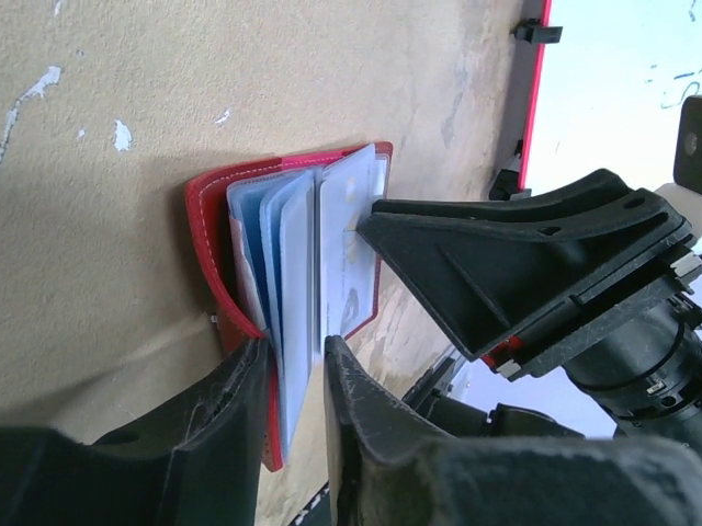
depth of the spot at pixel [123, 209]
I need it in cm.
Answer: 12.0 cm.
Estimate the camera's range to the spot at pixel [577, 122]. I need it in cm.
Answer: 48.5 cm.
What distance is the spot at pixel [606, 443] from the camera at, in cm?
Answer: 3.3 cm.
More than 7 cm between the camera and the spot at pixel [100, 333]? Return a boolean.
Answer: True
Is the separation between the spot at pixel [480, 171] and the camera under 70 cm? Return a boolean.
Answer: True
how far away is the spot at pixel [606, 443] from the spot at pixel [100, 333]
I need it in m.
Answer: 0.125 m.
